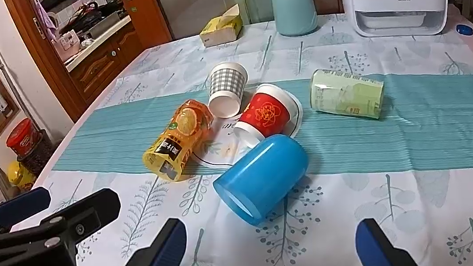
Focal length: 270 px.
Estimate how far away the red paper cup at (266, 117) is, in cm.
37.4
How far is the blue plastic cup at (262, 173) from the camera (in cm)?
30.3
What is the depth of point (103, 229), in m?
0.34
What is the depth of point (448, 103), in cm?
37.1
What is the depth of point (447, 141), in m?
0.32
